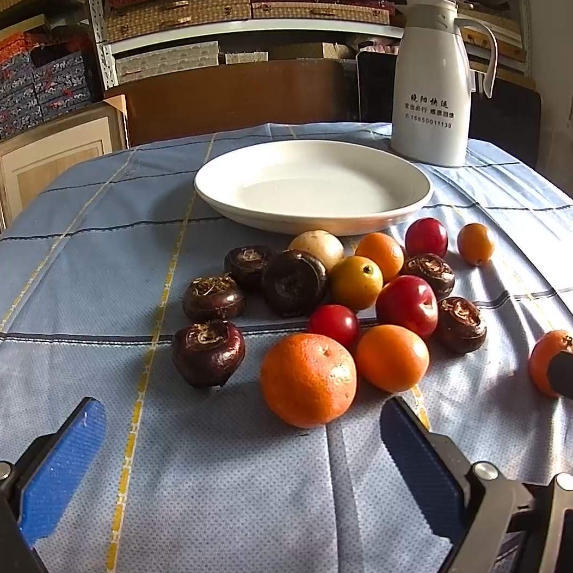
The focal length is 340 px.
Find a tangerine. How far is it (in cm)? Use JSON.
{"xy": [308, 373], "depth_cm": 14.3}
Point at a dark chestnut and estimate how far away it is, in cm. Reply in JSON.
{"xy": [460, 321], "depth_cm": 17.8}
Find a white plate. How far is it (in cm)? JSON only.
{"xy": [342, 189], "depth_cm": 36.3}
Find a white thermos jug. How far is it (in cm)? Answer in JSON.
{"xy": [432, 71], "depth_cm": 35.4}
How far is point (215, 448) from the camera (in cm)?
15.9
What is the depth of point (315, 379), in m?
0.142
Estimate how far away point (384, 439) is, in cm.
10.7
